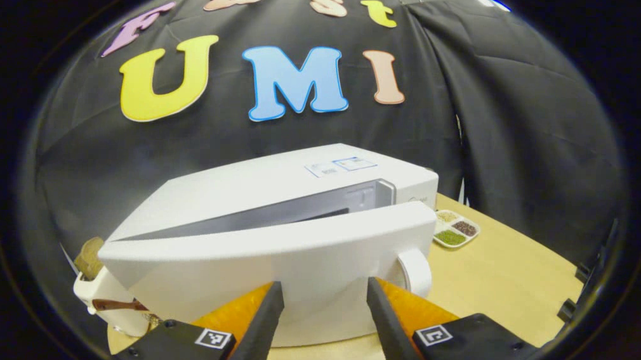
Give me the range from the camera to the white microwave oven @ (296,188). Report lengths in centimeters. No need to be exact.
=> The depth is 22 cm.
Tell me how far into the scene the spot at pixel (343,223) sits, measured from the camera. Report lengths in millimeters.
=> Around 144 mm.
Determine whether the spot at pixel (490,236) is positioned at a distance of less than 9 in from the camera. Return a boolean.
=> false
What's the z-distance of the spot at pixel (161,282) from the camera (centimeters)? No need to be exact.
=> 11 cm or so.
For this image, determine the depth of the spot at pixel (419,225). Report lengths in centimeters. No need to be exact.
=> Close to 14 cm.
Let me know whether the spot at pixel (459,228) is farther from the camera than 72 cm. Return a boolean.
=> false
